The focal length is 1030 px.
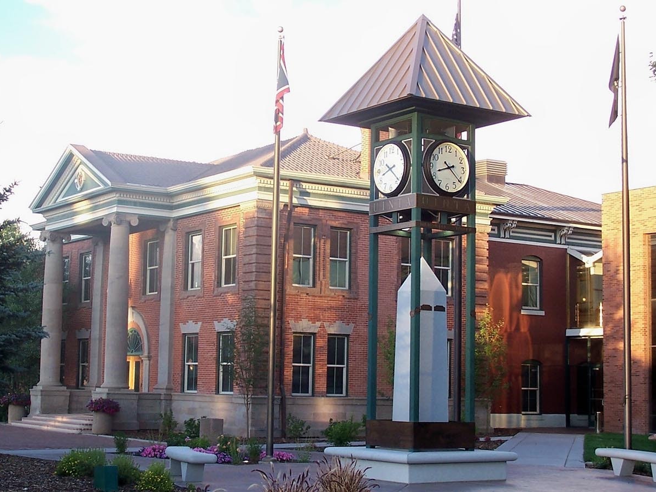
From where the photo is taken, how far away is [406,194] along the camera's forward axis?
1809cm

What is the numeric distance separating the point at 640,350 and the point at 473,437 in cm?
1771

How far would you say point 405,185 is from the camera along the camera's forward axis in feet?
59.9

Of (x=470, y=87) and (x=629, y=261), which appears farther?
(x=629, y=261)

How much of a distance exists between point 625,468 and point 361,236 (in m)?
17.1

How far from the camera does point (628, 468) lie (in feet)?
62.4

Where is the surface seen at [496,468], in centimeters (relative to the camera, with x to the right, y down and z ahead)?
(284, 376, 1753)

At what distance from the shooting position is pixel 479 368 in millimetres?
34678

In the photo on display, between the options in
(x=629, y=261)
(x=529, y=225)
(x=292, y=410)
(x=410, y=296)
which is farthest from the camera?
(x=529, y=225)

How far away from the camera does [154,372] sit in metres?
37.1

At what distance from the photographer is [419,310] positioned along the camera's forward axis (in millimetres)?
17495

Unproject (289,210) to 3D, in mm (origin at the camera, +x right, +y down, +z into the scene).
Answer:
(-1244, -1138, 33359)

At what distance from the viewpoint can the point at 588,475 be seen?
749 inches

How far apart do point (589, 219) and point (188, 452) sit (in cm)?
2993

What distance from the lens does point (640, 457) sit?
1799 centimetres

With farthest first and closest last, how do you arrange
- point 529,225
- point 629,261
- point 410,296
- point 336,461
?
point 529,225
point 629,261
point 410,296
point 336,461

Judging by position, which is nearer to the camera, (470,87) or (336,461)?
(336,461)

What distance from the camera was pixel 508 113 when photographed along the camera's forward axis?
19086mm

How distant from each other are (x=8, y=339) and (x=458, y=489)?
37.7ft

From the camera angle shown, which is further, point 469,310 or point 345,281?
point 345,281

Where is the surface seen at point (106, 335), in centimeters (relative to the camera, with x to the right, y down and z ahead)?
(-765, 311, 3570)

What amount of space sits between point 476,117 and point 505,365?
21151 millimetres

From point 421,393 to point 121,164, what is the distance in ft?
80.6
